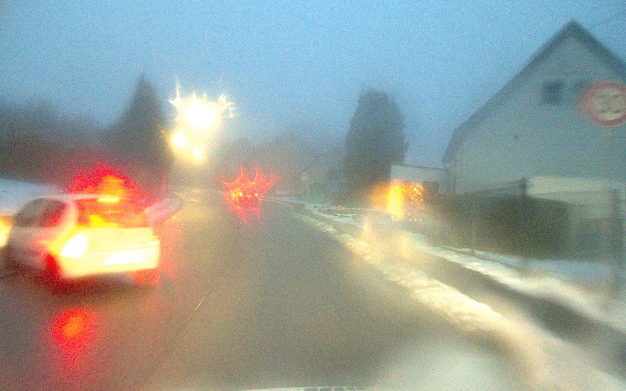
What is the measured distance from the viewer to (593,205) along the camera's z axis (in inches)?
676

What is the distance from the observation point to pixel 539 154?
2295cm

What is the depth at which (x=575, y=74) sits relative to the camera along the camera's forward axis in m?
22.8

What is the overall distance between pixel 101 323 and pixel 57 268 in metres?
1.74

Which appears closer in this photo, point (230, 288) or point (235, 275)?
point (230, 288)

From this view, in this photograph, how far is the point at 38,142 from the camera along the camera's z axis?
20.4 meters

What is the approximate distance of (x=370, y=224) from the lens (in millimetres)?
23099

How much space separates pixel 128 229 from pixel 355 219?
1995cm

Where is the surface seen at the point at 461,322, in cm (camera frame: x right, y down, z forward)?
(182, 158, 668)

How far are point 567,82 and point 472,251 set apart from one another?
1287cm

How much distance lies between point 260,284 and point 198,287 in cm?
103

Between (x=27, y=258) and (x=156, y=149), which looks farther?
(x=156, y=149)

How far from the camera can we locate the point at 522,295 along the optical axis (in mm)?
7991

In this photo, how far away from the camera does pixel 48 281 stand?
740 centimetres

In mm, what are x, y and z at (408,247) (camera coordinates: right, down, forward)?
(2636, 1533, 15305)

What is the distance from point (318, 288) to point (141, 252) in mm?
2864

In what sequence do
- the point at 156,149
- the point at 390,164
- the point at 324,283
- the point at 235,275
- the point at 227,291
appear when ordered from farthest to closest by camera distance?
the point at 156,149 > the point at 390,164 > the point at 235,275 > the point at 324,283 > the point at 227,291

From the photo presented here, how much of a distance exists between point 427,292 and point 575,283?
2.30 m

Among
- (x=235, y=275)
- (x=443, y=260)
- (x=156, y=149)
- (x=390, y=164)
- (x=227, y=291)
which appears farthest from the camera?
(x=156, y=149)

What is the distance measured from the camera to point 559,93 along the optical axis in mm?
23044

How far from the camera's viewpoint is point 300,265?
1137 cm

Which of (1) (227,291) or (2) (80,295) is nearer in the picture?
(2) (80,295)

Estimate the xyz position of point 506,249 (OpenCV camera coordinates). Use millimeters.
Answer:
(5387, 1560, 15028)
